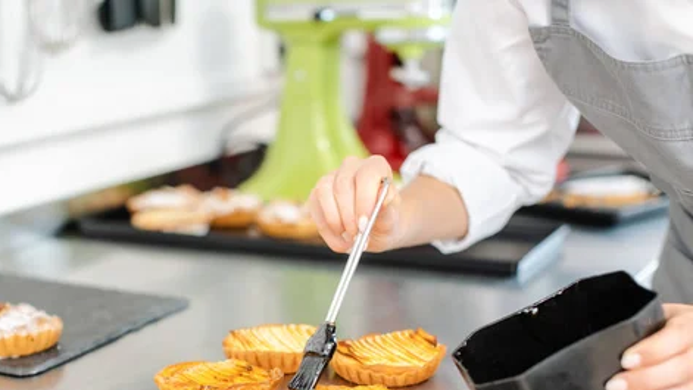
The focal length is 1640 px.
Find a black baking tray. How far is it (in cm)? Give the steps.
Position in the image: (483, 256)
Opposite edges: (68, 230), (558, 256)
Apparent size = √((558 - 68)² + (256 - 230)²) = 491 px
Physical size ≈ 54.2 cm
Depth = focal length · physical size / apparent size = 1640 · 54.2 / 491 = 181.0 cm
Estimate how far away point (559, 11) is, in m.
1.40
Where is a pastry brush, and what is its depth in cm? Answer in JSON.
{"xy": [328, 327], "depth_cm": 130.8}
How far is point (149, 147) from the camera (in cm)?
216.2
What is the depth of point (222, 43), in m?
2.31
